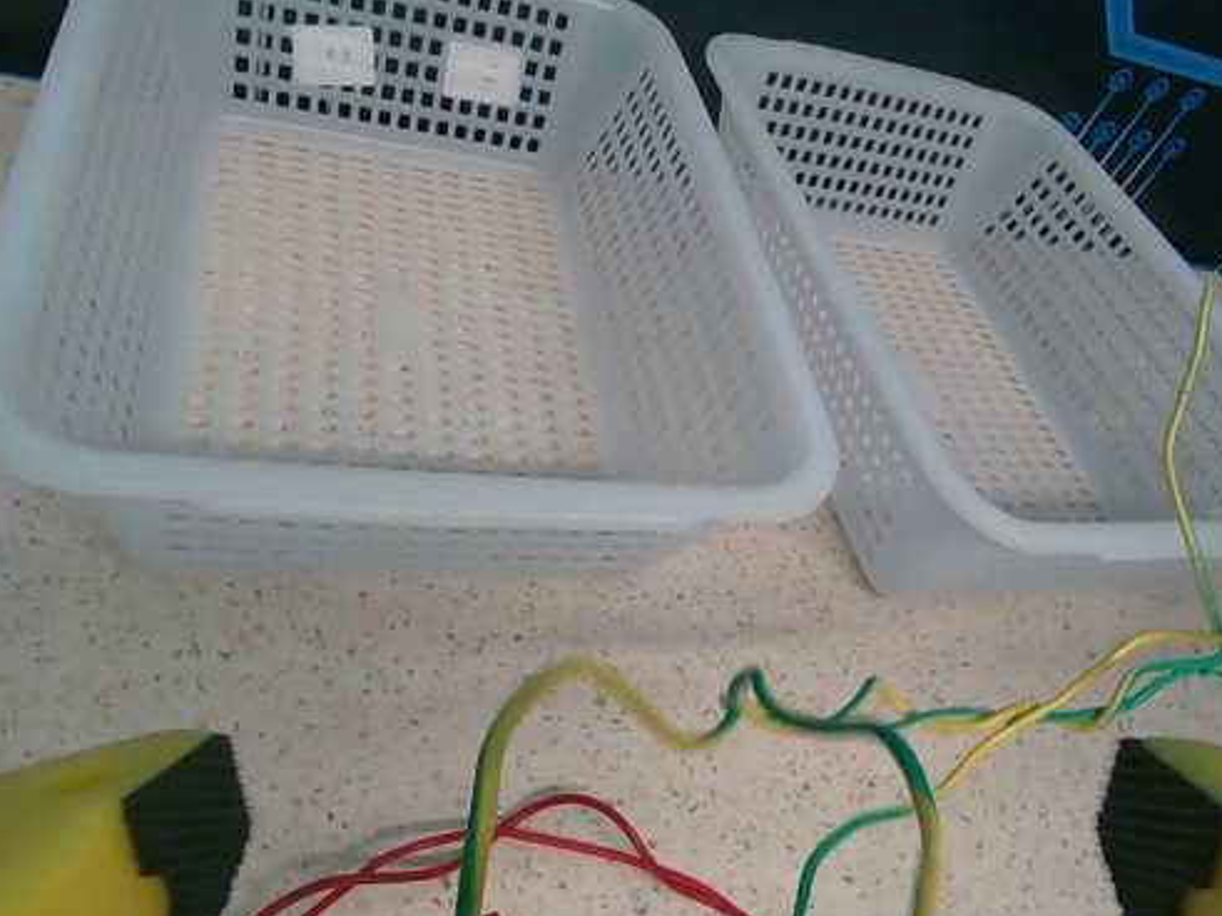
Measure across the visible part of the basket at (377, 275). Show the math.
True size ~ 26.8 cm
Opposite edges: (9, 182), (814, 389)
Size in the image = sqrt((814 - 9)**2 + (389 - 182)**2) = 831 px
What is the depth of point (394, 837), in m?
0.305
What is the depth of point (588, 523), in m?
0.285
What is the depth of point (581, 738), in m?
0.349
